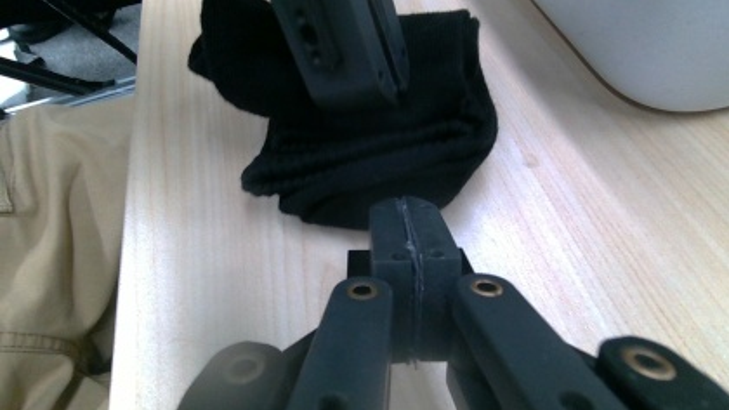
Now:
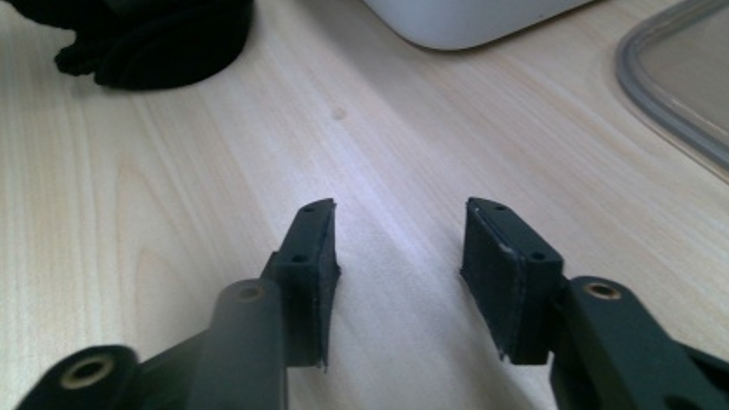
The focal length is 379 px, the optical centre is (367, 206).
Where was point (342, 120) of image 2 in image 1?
[534, 169]
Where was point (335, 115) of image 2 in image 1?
[526, 161]
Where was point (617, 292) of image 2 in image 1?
on the gripper
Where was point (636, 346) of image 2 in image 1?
on the gripper
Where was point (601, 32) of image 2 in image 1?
out of view
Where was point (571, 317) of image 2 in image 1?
on the gripper
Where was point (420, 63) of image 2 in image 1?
[624, 118]
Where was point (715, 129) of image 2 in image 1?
out of view
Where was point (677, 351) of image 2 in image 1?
on the gripper
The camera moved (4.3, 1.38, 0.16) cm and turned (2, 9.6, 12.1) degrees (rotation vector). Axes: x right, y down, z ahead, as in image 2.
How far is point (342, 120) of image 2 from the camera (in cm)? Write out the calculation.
Match in image 1: (534, 169)
Lens distortion: small
Without the rotation = (534, 169) rotated by (-2, -9.6, -12.1) degrees = (453, 158)
Shift in x = 453 - 342 = 111 px
Pixels from centre = 453 - 367 = 86 px
Depth = (focal length · move right - pixels from centre · move ahead) / shift = (379 · 4.3 - 86 · 0.16) / 111 = (1629.7 - 13.76) / 111 = 1615.94 / 111 = 14.6 cm
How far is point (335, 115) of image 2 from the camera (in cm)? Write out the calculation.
Match in image 1: (526, 161)
Lens distortion: small
Without the rotation = (526, 161) rotated by (-2, -9.6, -12.1) degrees = (445, 152)
Shift in x = 445 - 335 = 110 px
Pixels from centre = 445 - 367 = 78 px
Depth = (focal length · move right - pixels from centre · move ahead) / shift = (379 · 4.3 - 78 · 0.16) / 110 = (1629.7 - 12.48) / 110 = 1617.22 / 110 = 14.7 cm
